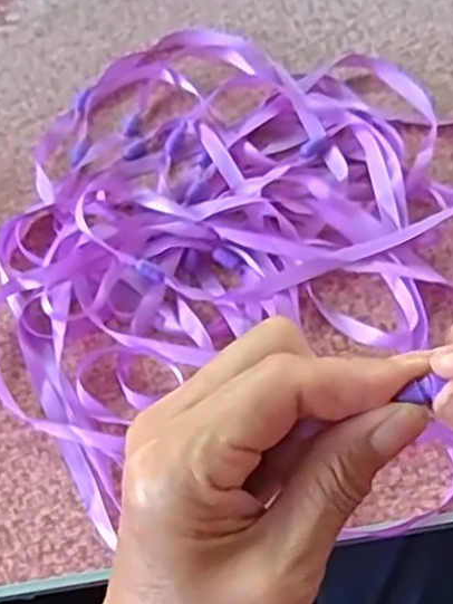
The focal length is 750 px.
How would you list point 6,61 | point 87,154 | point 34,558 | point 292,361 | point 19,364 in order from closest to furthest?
point 292,361 < point 34,558 < point 19,364 < point 87,154 < point 6,61

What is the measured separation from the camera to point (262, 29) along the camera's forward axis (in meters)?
0.531

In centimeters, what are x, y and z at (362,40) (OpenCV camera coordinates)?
(8.8, -16.9, 52.9)

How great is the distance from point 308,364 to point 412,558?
0.856ft

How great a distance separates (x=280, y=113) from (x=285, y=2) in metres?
0.103

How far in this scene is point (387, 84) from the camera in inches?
20.08

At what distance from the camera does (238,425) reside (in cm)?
19.8

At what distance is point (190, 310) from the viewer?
1.374 feet

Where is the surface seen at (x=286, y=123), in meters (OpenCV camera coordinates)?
(0.036, -0.108, 0.487)

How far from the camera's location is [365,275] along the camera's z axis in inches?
17.36

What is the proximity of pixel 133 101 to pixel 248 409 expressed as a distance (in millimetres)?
342

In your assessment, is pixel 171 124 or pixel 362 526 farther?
pixel 171 124

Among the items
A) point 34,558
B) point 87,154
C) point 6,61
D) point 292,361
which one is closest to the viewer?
point 292,361

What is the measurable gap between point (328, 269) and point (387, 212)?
5.1cm

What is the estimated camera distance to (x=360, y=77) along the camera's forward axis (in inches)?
20.22

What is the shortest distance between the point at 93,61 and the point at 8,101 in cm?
6.1

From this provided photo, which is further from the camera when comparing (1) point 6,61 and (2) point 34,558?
(1) point 6,61

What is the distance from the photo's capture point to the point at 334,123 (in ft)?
1.587

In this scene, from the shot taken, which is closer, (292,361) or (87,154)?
(292,361)

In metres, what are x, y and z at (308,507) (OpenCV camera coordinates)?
(0.023, 0.058, 0.206)

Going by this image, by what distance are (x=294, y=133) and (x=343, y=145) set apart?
31 mm

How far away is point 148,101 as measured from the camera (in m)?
0.499

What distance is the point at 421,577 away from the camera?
1.364ft
